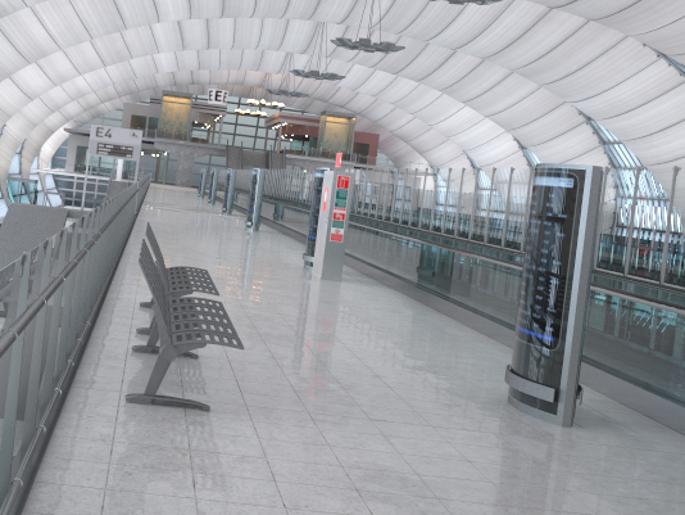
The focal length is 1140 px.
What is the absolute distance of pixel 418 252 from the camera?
17978mm

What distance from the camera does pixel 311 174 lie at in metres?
42.2

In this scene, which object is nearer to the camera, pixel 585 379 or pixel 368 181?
pixel 585 379

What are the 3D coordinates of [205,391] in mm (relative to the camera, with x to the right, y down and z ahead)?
(-946, 920, 7890)

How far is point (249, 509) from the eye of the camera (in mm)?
5236

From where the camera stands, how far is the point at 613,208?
14.7 metres

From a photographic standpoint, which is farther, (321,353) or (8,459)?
(321,353)

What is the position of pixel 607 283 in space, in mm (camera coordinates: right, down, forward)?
(3110, 286, 13952)

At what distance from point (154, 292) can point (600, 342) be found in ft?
16.7

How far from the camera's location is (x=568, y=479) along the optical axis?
680 cm

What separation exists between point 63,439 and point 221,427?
114 centimetres

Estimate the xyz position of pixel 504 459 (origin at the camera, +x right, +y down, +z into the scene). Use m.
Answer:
(0.96, 1.20, 7.10)

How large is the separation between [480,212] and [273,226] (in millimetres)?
18034

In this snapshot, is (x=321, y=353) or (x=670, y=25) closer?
(x=321, y=353)

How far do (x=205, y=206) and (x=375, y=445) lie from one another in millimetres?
49102

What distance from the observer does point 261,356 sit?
9.80 meters

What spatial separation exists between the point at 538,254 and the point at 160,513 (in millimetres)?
4597

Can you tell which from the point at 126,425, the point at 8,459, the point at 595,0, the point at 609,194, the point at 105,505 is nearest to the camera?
the point at 8,459

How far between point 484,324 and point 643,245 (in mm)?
2042

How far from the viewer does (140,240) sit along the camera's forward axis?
2293 centimetres

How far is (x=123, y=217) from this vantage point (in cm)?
1987

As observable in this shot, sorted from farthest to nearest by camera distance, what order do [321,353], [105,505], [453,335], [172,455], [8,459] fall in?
[453,335] > [321,353] > [172,455] > [105,505] > [8,459]

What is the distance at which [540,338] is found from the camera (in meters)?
8.69
